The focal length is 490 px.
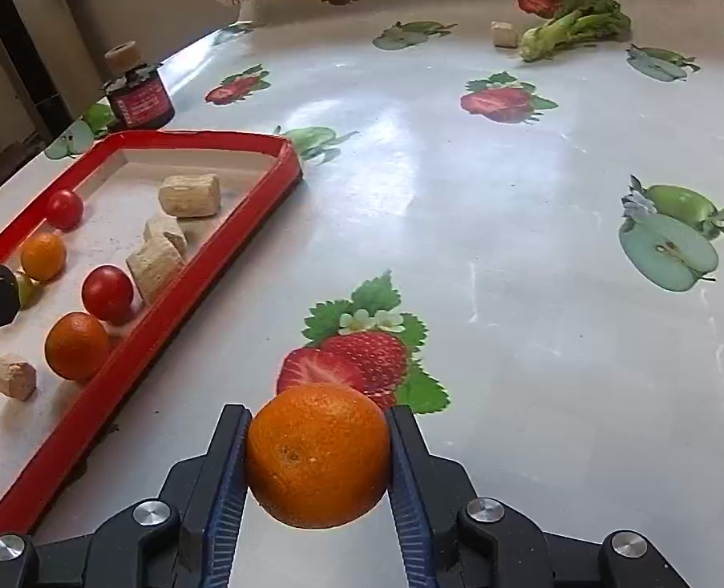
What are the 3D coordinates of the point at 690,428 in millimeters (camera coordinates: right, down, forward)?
(138, 55, 166)

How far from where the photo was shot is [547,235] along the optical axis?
0.824 feet

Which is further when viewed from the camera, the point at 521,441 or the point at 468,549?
the point at 521,441

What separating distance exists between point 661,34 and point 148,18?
1849mm

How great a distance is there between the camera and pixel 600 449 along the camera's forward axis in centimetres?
17.1

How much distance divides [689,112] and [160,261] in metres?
0.400

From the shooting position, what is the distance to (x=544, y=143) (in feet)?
1.008

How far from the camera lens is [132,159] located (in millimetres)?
392

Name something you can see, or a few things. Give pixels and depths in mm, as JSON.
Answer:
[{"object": "orange", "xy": [317, 455], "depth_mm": 98}]

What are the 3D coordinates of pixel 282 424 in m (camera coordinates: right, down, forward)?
(-0.017, 0.028, 0.103)

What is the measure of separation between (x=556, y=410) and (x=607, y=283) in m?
0.076

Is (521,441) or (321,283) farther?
(321,283)

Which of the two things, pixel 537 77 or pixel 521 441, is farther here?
pixel 537 77

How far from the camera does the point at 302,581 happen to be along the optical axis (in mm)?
156

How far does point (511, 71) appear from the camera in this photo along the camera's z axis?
0.388 m

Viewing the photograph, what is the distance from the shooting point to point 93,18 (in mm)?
1664

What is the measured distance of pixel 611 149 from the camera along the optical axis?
29.3cm

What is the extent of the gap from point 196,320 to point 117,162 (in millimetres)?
230
